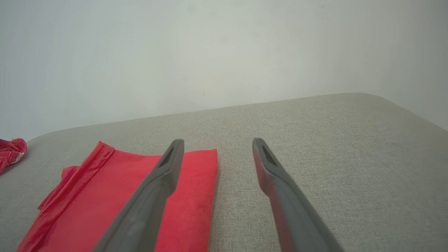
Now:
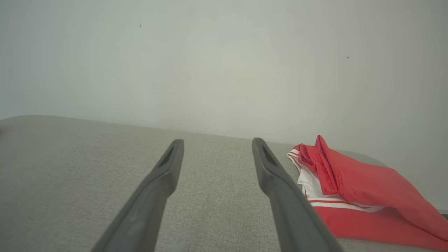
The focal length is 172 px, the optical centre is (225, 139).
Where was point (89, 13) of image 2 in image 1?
[73, 29]
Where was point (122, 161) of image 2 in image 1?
[141, 142]
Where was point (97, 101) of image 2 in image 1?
[101, 109]
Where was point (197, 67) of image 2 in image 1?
[184, 53]
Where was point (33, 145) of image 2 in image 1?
[61, 150]
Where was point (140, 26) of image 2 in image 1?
[122, 28]
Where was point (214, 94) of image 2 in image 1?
[204, 74]
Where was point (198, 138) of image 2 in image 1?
[200, 113]
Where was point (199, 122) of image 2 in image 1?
[198, 104]
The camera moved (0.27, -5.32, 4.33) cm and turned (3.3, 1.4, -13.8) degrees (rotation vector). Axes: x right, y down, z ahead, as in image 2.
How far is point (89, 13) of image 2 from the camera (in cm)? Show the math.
Same point in image 1: (73, 29)
Lens distortion: too large to triangulate
Estimated depth ≈ 49.3 cm
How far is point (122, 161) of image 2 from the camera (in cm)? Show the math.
Same point in image 1: (141, 142)
Lens distortion: small
With the camera's turn undone = (141, 142) rotated by (-3.3, -1.4, 13.8) degrees = (136, 131)
Parallax in y = 131 - 161 = -30 px
Pixels from centre = 131 - 139 = -8 px
Depth = (focal length * move down - pixels from centre * move ahead) / parallax = (172 * (-5.32) - (-8) * 4.33) / (-30) = (-915.04 - (-34.64)) / (-30) = -880.4 / (-30) = 29.3 cm
